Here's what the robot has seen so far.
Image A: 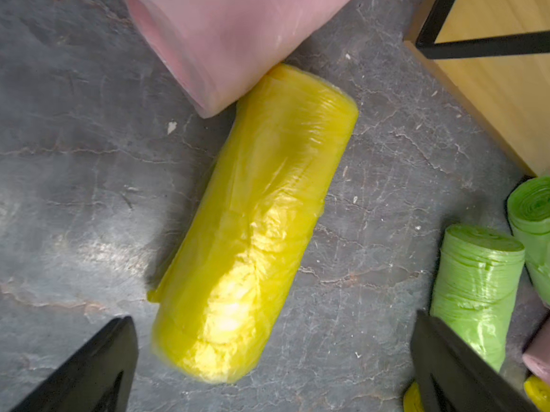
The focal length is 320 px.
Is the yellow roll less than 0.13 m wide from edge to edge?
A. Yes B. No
A.

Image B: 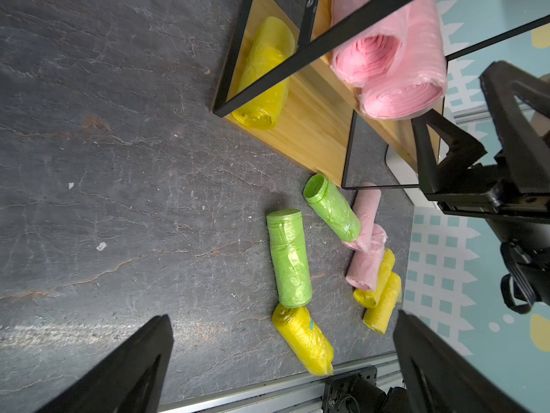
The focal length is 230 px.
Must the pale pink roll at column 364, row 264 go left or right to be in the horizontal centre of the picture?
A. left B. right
A.

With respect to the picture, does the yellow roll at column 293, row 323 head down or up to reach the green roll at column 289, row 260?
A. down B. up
B.

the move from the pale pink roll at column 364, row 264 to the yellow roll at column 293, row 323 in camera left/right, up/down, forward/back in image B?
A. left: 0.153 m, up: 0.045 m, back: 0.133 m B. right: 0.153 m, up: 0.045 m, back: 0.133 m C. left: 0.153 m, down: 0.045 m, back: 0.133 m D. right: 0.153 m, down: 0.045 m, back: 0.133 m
C.

